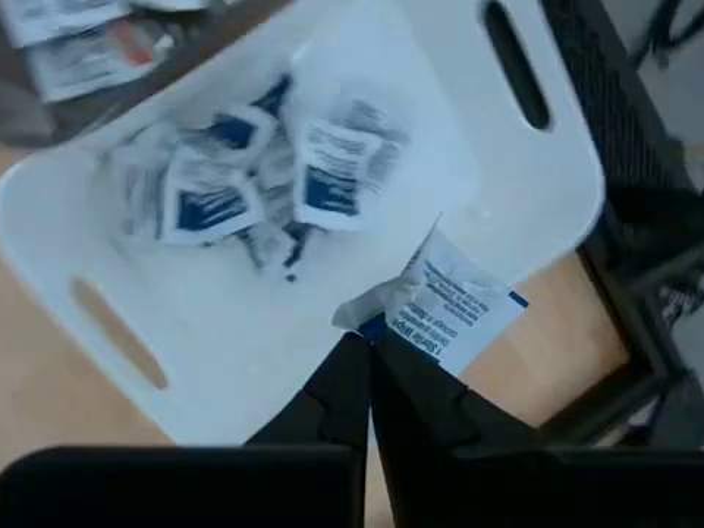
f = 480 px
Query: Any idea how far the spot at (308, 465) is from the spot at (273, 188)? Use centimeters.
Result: Looks like 20.2 cm.
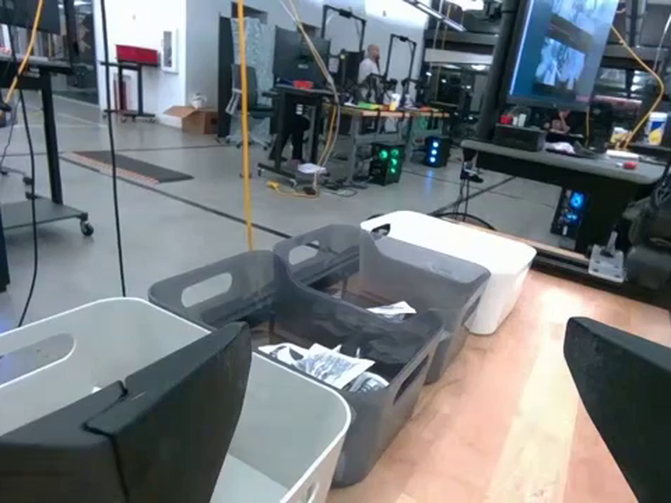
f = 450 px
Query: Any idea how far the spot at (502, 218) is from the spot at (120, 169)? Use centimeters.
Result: Looks like 287.9 cm.
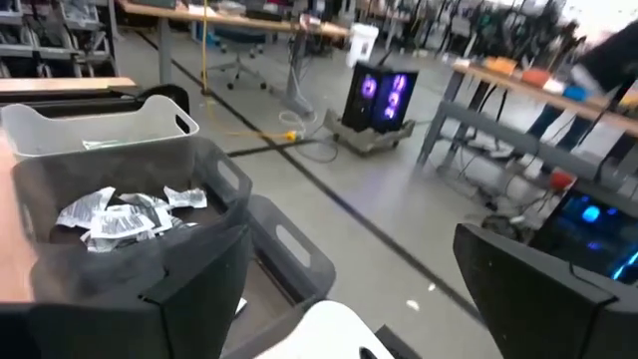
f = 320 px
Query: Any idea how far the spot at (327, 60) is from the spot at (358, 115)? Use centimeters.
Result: Looks like 219.8 cm.
